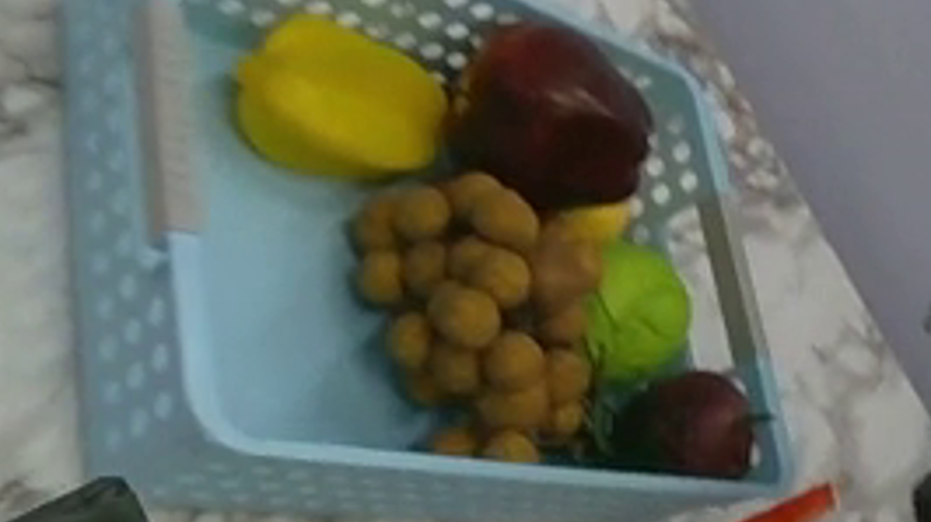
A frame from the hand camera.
Hey, how wide's the yellow fruit near [341, 106] (centimetres)? Say it as you would aloud.
Six centimetres.

Please report the distance between the lens and the basket. Measure in centimetres. Say it as you would aloud.
Thirty-eight centimetres.

